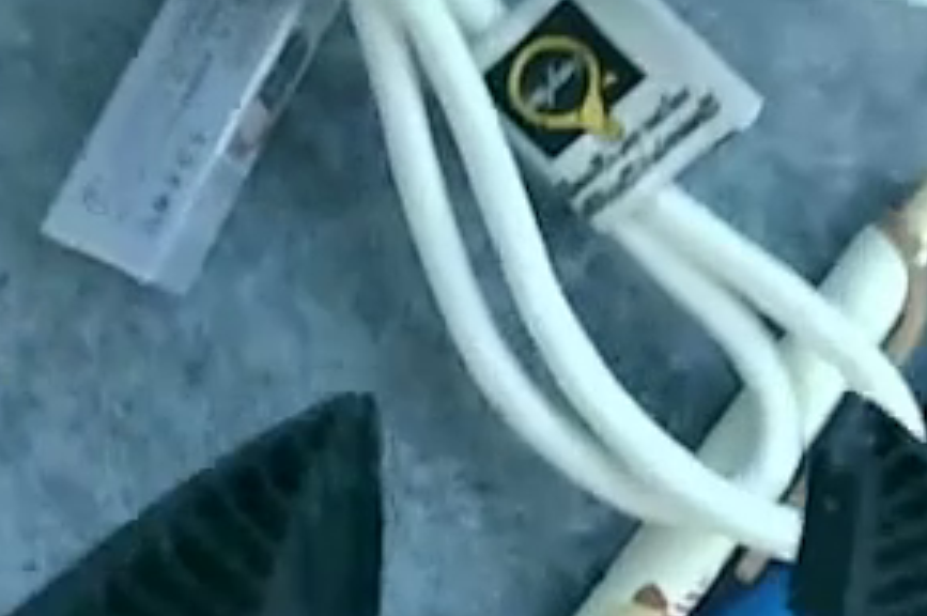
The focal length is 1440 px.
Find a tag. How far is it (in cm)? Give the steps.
Position in the image: (614, 94)
Edges: (521, 6), (684, 169)
Span in the image = √((684 − 521)² + (169 − 6)²) = 231 px
True span ≈ 2.8 cm
Depth = focal length × true span ÷ span in the image = 1440 × 2.8 ÷ 231 = 17.5 cm
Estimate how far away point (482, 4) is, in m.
0.176
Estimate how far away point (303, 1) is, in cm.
17.9
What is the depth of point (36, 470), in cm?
18.4
